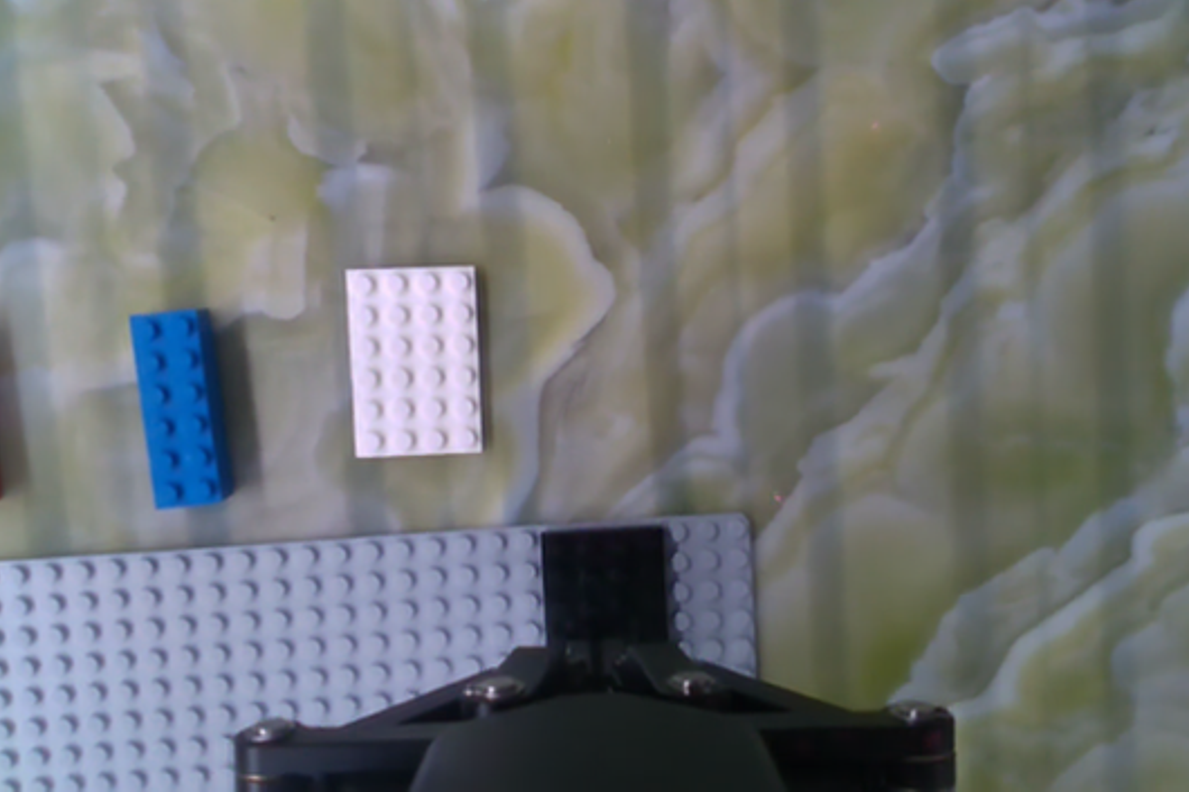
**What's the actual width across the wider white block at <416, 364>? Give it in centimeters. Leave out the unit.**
3.3

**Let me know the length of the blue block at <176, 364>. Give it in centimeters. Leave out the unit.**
4.7

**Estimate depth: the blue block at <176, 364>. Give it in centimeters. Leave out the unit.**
24.6

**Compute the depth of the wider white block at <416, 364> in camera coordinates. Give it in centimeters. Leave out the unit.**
25.8

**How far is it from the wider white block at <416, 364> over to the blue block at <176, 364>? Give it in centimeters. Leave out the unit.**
5.7

